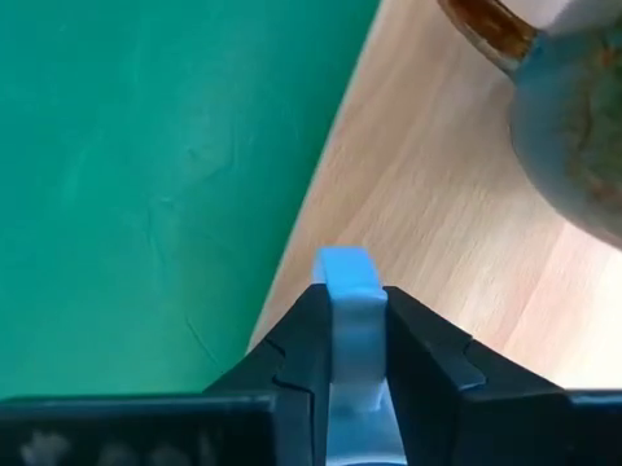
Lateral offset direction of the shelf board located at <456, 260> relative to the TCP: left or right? right
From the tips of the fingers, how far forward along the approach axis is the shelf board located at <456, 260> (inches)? 2.7 inches
